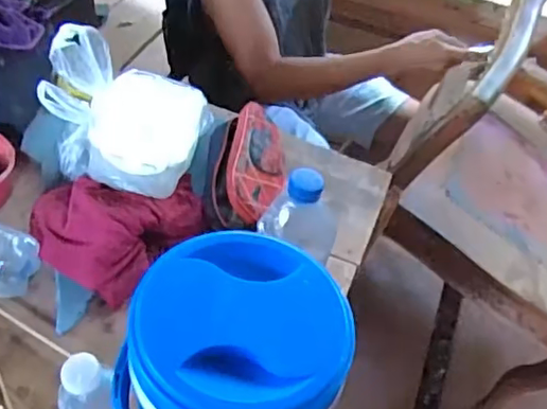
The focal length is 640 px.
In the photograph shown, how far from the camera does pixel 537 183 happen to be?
1356mm

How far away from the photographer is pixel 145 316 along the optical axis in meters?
0.479

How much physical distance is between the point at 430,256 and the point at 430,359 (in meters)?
0.480

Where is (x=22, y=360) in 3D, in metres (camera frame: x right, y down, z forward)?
(-0.282, 0.176, 0.721)

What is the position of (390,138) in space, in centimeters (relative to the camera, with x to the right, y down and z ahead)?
(27.3, -15.6, 151.0)

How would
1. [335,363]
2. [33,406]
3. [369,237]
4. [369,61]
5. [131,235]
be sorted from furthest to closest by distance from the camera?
[369,61]
[369,237]
[131,235]
[33,406]
[335,363]

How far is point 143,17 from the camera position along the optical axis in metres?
2.387

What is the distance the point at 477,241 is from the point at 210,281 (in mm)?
792

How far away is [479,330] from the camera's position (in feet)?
5.359

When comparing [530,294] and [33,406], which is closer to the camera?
[33,406]

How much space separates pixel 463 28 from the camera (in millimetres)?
1652

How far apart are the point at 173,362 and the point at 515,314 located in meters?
0.899

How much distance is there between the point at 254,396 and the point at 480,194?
0.901 metres

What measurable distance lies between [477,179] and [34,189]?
826mm

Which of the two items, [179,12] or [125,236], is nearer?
[125,236]

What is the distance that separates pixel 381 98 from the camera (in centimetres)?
149.7

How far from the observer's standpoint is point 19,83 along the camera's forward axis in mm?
883

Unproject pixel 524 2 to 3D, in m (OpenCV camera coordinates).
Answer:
(0.413, -0.334, 1.064)

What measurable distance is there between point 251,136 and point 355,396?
718mm

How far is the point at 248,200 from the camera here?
2.699ft

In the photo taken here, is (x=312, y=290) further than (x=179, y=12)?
No

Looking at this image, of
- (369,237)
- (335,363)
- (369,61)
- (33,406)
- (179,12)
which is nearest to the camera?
(335,363)

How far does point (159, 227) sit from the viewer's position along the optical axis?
78.0 centimetres
